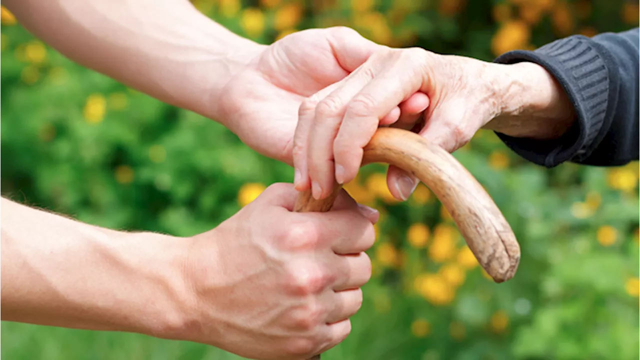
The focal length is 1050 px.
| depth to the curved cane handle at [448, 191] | 0.720 metres |
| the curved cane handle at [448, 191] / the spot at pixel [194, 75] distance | 0.370 metres |
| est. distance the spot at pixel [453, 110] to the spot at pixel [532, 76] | 0.126 metres |
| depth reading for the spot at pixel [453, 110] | 0.817 metres |
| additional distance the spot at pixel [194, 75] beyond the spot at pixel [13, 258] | 0.219 metres |
